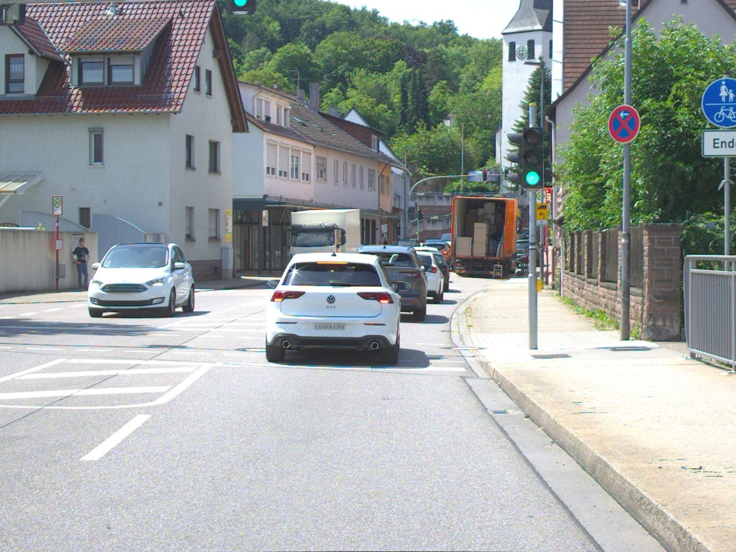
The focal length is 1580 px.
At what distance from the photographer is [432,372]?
777 inches

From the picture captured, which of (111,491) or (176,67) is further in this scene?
(176,67)

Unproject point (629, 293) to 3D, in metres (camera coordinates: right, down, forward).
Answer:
(4.71, 0.31, 28.42)

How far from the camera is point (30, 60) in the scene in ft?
223

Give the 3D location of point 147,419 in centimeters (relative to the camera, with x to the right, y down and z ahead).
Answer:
(-191, 123, 1365)

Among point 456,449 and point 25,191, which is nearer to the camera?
point 456,449

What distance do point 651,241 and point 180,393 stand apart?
12254 mm

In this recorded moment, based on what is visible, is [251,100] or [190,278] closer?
[190,278]

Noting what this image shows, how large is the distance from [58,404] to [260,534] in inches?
268

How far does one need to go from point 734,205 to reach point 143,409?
15503 millimetres

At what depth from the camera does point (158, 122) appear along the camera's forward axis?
62253 mm

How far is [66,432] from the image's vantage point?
1261cm

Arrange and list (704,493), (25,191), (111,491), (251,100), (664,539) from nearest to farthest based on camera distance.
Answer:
(664,539) < (704,493) < (111,491) < (25,191) < (251,100)

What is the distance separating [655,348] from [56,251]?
102 ft

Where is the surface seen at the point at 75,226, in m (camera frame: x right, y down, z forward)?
(-9.47, -1.61, 51.04)

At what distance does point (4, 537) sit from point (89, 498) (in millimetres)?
1354

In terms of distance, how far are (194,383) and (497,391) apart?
3355 mm

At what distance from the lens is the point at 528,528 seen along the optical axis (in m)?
8.85

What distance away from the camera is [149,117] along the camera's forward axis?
204 feet

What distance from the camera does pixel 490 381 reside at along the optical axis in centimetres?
1866

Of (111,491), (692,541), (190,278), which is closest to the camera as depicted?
(692,541)

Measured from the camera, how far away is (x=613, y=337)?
1007 inches

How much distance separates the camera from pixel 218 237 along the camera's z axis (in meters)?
66.5
